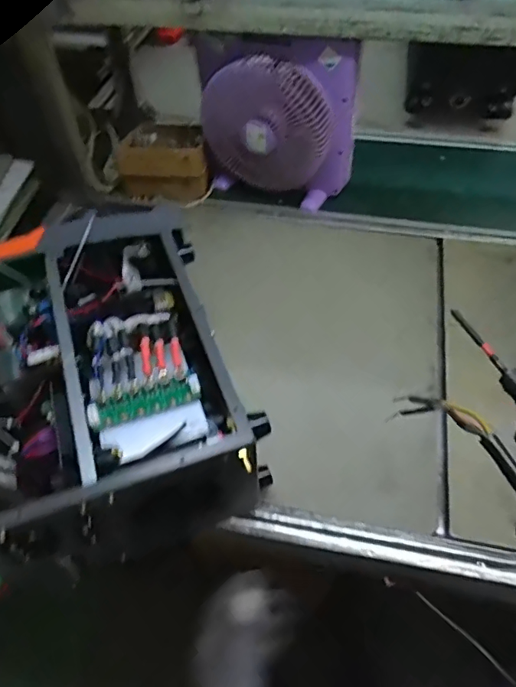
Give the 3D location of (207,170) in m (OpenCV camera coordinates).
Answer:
(-0.110, -0.373, 1.107)

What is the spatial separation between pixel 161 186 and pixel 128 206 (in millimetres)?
103

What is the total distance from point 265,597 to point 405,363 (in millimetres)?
485

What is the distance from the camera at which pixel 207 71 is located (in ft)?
3.272

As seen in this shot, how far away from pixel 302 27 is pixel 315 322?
0.465 m

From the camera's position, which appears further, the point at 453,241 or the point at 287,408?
the point at 453,241

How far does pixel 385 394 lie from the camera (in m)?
0.785

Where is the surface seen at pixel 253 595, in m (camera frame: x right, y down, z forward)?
(-0.004, 0.210, 0.426)

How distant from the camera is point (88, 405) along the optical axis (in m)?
0.599

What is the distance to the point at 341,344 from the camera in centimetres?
83.0

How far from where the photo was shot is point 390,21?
78.4 cm

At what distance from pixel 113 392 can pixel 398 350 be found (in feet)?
1.498

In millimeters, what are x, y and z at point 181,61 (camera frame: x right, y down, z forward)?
(-250, -915, 1663)

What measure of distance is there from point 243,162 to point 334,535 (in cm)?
74.4

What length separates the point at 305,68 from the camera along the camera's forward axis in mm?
907

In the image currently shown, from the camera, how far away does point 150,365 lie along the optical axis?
0.625m

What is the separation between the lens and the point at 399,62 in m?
1.235

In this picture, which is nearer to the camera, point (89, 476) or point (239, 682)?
point (239, 682)

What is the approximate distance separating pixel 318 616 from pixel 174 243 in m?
0.649

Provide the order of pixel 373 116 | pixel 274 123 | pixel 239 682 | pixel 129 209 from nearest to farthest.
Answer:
pixel 239 682, pixel 274 123, pixel 129 209, pixel 373 116

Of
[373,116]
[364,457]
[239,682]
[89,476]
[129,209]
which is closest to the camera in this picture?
[239,682]

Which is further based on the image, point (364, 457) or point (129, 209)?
point (129, 209)

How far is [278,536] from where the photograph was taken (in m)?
0.683
